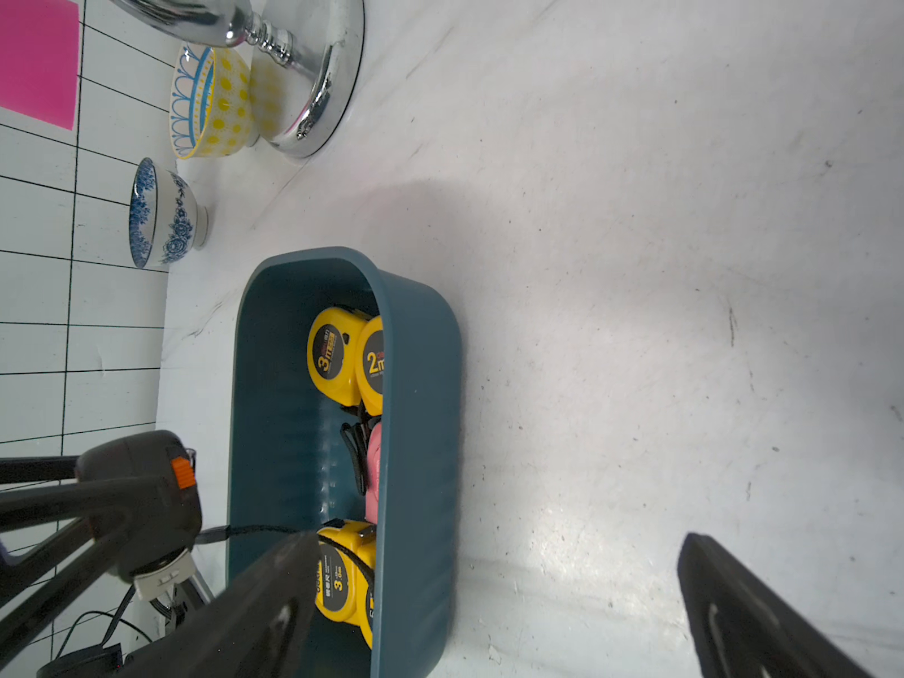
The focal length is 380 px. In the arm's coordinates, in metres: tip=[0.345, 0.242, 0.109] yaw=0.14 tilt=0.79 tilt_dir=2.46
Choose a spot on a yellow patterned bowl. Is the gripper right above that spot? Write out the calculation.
Yellow patterned bowl: pixel (210, 118)
Going straight down, the gripper lands at: (618, 476)
Gap right in the picture ~ -0.342 m
Gap up in the picture ~ 0.253 m
Picture right, in the arm's axes = (cos(yaw), sin(yaw)) = (cos(0.14), sin(0.14)) = (0.990, 0.140)
Picture up, in the arm's axes = (-sin(yaw), cos(yaw)) = (-0.140, 0.990)
Move = gap right * picture right + gap up * picture up = -0.342 * (0.990, 0.140) + 0.253 * (-0.140, 0.990) = (-0.374, 0.203) m
Goal = tip + move = (0.345, 0.242) + (-0.374, 0.203) = (-0.029, 0.445) m
Length of the move = sqrt((-0.374)**2 + 0.203**2) = 0.426 m
Lined up (within 0.02 m)? 0.426 >= 0.02, so no
